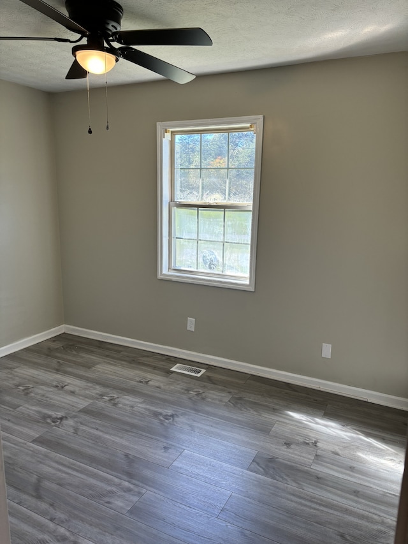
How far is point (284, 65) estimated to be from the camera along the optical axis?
110 inches

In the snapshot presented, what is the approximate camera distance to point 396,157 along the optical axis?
2.57 metres

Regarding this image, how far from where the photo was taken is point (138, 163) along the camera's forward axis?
3.48 metres

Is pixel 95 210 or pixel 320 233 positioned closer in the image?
pixel 320 233

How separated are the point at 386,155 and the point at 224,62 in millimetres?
1354

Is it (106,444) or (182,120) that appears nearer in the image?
(106,444)

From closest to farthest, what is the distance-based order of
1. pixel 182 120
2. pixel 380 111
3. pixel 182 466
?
1. pixel 182 466
2. pixel 380 111
3. pixel 182 120

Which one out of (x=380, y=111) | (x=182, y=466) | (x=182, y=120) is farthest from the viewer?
(x=182, y=120)

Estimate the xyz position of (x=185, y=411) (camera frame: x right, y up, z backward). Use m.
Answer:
(-0.14, -1.02, -2.70)

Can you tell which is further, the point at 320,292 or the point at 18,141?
the point at 18,141

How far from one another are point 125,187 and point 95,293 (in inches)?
46.7

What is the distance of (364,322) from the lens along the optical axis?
111 inches

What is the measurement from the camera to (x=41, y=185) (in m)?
3.81

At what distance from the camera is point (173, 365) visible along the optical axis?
136 inches

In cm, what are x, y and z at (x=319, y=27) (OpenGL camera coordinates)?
(66, 141, -212)

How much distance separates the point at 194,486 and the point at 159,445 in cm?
40

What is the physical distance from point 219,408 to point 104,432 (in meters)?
0.84

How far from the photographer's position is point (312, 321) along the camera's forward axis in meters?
3.01

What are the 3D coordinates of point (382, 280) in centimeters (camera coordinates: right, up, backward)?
(132, -6, -272)

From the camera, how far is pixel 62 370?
3.30 metres

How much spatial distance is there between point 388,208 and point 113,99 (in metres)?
2.62

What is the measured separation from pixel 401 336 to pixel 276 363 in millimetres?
1014

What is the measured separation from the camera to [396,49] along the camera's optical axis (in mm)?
2432
